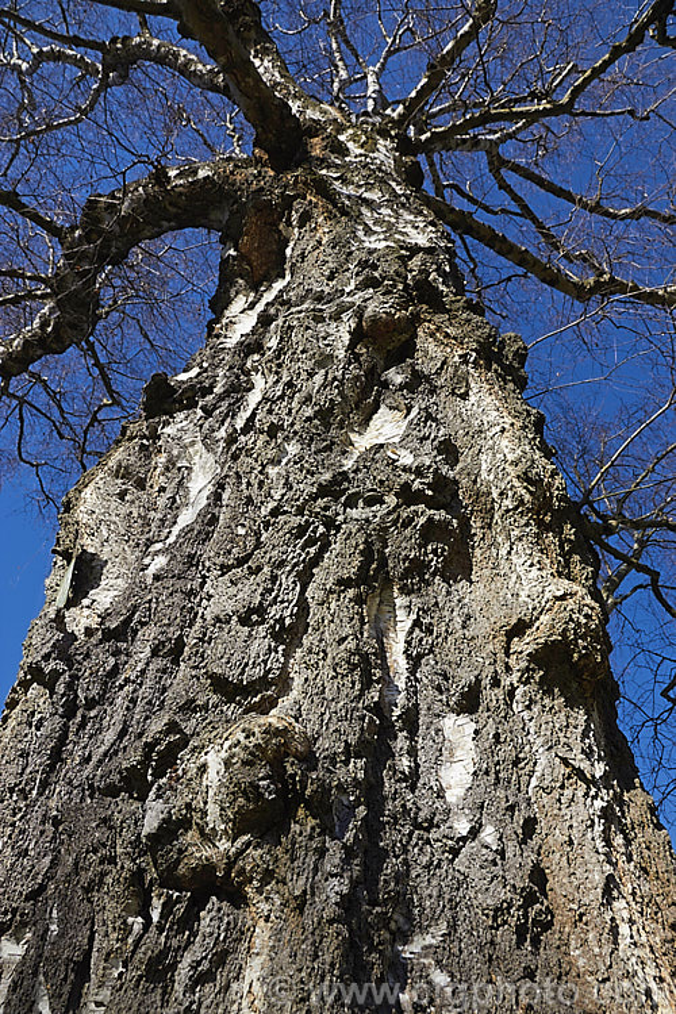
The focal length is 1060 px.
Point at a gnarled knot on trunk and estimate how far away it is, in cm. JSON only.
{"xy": [221, 801], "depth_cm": 102.4}
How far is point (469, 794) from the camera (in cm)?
105.9
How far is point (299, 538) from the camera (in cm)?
123.5
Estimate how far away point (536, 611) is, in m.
1.123
